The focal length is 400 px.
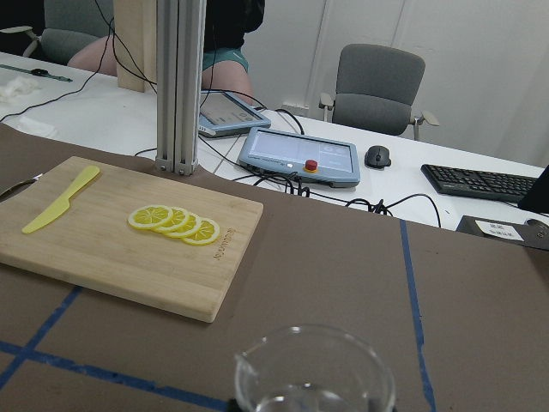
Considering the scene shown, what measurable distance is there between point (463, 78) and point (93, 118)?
2.116 metres

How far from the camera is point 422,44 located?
7.499 feet

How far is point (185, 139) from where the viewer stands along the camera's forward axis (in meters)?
0.646

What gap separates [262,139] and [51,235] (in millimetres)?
658

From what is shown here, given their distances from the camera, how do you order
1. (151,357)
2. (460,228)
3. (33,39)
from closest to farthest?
(151,357) → (460,228) → (33,39)

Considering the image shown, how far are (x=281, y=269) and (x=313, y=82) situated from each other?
2141 mm

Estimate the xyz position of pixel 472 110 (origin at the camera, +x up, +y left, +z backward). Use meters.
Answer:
(0.581, -1.212, -2.441)

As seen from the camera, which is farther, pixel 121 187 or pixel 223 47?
pixel 223 47

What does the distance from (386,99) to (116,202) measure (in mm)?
1826

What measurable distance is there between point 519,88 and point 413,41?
68.9cm

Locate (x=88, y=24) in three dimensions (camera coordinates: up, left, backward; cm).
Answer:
(101.7, 105.3, -223.2)

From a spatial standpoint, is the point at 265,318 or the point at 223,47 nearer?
the point at 265,318

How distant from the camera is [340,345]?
35.5cm

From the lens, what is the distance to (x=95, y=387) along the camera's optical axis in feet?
1.184

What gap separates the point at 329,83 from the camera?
8.118ft

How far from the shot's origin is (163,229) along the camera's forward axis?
0.522 m

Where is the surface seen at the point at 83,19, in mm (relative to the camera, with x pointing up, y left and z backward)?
(1043, 1079, -2225)

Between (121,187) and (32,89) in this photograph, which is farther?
(32,89)

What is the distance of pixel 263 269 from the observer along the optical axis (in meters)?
0.527

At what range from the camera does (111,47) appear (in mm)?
1444

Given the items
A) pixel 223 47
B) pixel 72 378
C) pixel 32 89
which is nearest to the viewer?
pixel 72 378

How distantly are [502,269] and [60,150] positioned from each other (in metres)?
0.758

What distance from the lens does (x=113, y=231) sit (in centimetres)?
51.5
